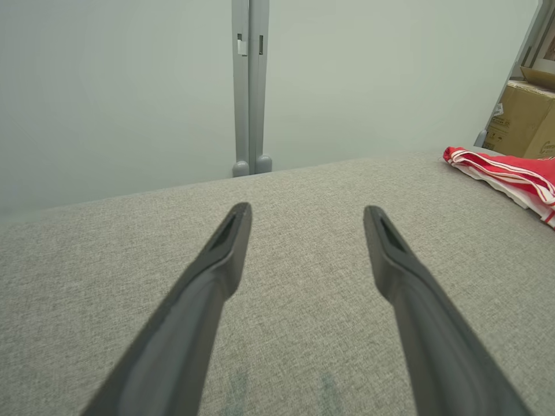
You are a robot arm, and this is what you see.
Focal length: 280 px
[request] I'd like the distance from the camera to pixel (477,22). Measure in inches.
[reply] 26.2 in
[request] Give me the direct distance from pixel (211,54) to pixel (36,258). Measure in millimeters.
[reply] 406 mm
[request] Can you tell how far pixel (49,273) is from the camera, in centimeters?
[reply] 19.2 cm
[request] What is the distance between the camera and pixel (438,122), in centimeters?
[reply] 81.1 cm
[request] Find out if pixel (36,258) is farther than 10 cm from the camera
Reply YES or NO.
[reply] YES
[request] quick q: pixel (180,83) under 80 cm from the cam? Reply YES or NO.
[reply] YES
